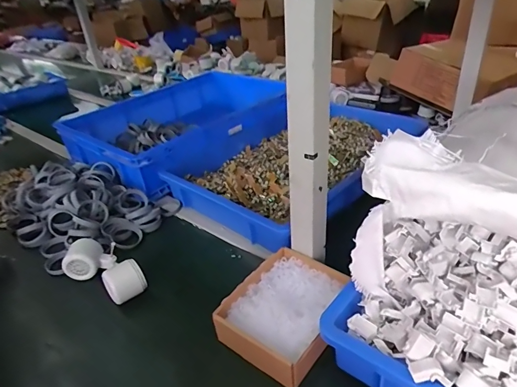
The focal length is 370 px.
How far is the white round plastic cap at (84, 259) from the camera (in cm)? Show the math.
Endpoints: (93, 239), (72, 279)
Actual size ≈ 7.9 cm
Apparent size = √((93 − 72)² + (279 − 239)²) = 45 px
Distance from the camera = focal length × actual size / apparent size = 370 × 7.9 / 45 = 65.0 cm
